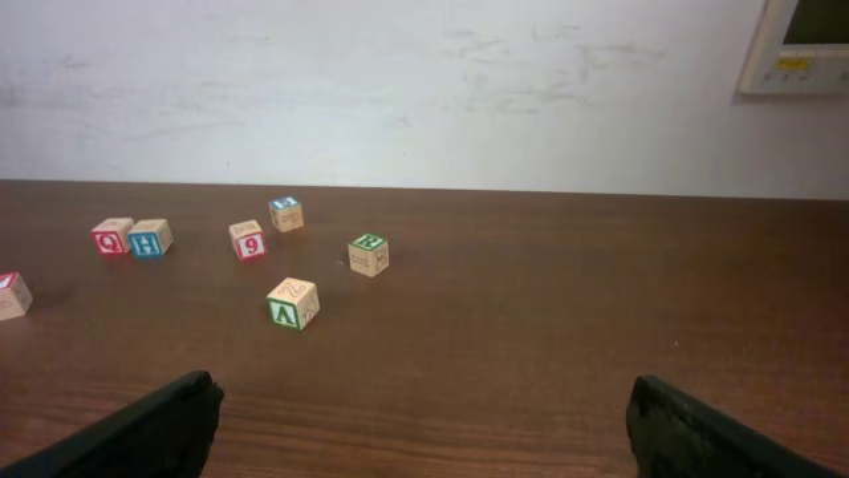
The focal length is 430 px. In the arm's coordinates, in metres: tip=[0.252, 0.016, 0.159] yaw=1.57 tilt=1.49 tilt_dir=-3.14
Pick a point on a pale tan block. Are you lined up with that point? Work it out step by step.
Pale tan block: pixel (293, 298)
Where the gripper would land, going straight down: below the image
Error right in the image ≈ -0.110 m
Error up in the image ≈ 0.221 m
Image right, in the arm's axes = (cos(yaw), sin(yaw)) = (cos(1.57), sin(1.57)) = (0.001, 1.000)
Image up, in the arm's axes = (-sin(yaw), cos(yaw)) = (-1.000, 0.001)
Move = error right × image right + error up × image up = -0.110 × (0.001, 1.000) + 0.221 × (-1.000, 0.001) = (-0.221, -0.110) m
New position = tip + move = (0.252, 0.016) + (-0.221, -0.110) = (0.031, -0.094) m
Length of the move = √((-0.221)² + (-0.110)²) = 0.247 m
Lined up (within 0.02 m)? 0.247 ≥ 0.02, so no
